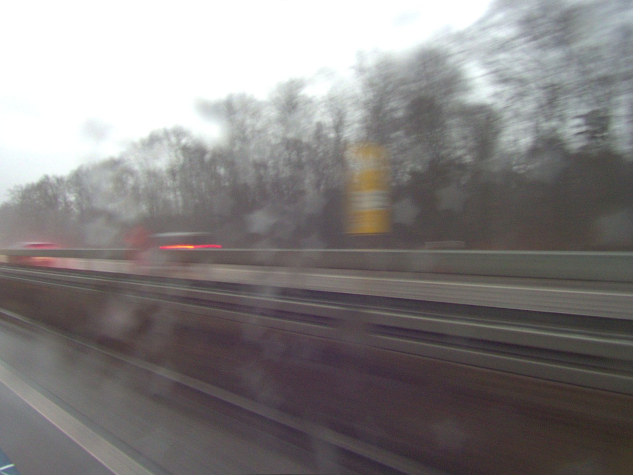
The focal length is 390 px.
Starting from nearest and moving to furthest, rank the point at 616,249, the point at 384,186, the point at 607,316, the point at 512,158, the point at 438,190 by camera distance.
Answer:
the point at 616,249 → the point at 607,316 → the point at 384,186 → the point at 512,158 → the point at 438,190

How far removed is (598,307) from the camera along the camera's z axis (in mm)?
3156

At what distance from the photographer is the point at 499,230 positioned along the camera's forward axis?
10.0ft

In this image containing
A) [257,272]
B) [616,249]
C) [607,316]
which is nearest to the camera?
[616,249]

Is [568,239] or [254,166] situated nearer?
[568,239]

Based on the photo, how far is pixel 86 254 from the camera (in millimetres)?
7496

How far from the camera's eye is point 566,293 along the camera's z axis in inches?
113

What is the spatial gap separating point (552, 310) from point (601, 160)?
36.6 meters

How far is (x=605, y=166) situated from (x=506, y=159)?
779 cm

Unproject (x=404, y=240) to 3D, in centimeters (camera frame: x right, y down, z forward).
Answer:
(78, 2, 361)

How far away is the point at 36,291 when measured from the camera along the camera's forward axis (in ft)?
32.3

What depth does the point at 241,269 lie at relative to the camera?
15.5ft

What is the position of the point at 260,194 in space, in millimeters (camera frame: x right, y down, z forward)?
(-8350, -6136, 58098)

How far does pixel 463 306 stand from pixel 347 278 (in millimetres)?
1039

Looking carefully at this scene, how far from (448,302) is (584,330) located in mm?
1024

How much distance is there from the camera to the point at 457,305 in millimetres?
3708

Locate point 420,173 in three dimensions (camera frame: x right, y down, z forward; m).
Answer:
(9.80, -5.92, 38.21)

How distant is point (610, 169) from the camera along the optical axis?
107 feet

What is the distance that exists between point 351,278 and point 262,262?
4.01 ft

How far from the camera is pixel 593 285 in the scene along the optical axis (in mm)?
2743

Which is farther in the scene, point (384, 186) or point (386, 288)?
point (384, 186)

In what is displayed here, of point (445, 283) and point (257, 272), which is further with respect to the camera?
point (257, 272)

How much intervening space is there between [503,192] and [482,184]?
2428 cm
